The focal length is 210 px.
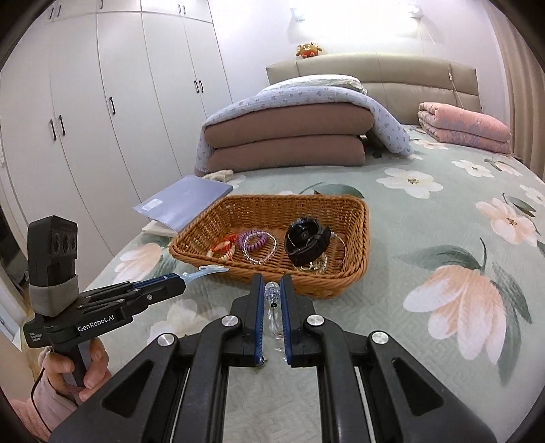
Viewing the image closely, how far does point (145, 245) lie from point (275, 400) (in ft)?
1.555

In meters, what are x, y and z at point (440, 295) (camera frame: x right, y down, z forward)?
(0.223, 0.091, 0.198)

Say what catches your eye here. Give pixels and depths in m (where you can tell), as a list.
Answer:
- bedspread (426, 324): 0.177 m
- wicker basket (361, 238): 0.238 m
- black watch (307, 240)

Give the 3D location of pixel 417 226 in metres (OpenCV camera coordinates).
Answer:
(0.271, -0.001, 0.323)

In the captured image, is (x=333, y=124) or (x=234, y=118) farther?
(x=234, y=118)

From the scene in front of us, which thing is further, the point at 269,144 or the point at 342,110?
the point at 269,144

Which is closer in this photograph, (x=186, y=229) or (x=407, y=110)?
(x=186, y=229)

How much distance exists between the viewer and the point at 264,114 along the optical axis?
66.0 centimetres

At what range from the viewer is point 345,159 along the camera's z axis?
63.6 cm

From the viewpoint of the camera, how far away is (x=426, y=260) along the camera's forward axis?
25.4cm

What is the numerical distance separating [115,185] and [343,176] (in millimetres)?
1206

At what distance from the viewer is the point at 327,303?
24.8cm

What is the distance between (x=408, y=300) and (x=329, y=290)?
0.110 m

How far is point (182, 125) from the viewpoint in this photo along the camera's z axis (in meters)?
1.392

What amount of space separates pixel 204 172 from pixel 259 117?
370 mm

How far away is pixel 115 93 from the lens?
2.683 feet

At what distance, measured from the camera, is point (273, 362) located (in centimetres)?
19.4

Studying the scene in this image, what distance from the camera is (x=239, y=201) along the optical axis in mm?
420
